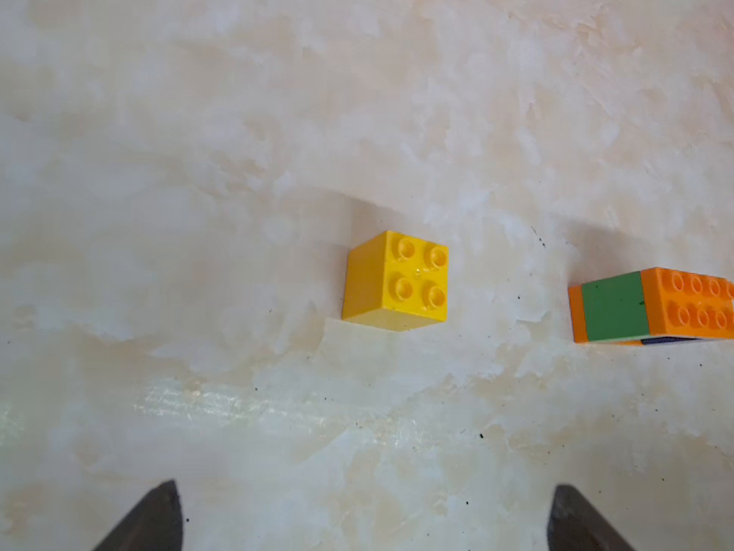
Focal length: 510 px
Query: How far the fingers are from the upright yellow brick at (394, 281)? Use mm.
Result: 115 mm
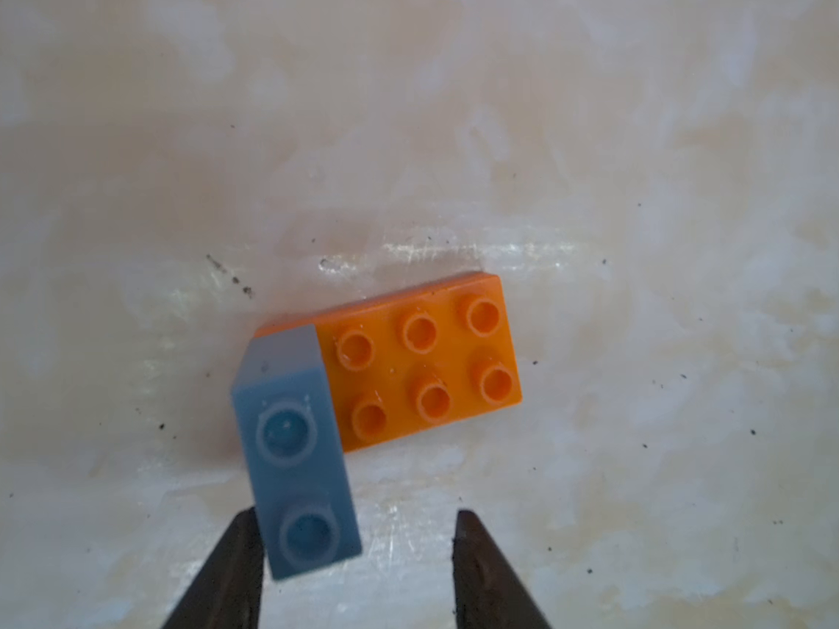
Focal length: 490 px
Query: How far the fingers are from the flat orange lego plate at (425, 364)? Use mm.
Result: 41 mm
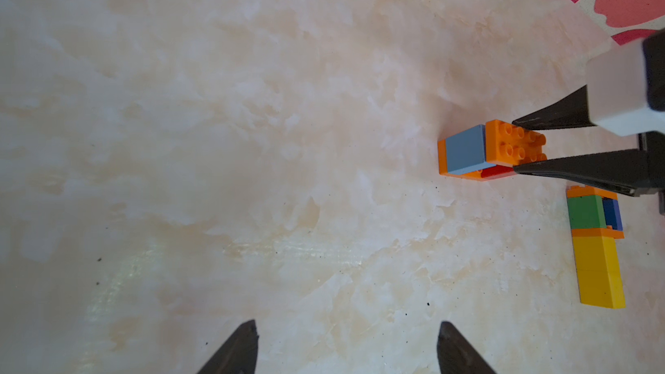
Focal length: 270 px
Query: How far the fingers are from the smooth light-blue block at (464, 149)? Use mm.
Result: 190 mm
